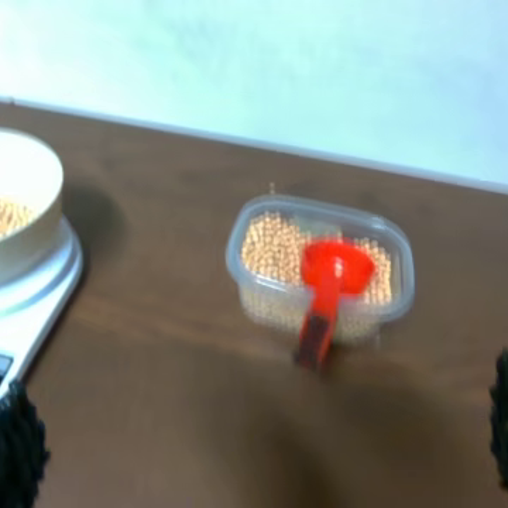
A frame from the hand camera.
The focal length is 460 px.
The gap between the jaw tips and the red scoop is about thirty-one centimetres.
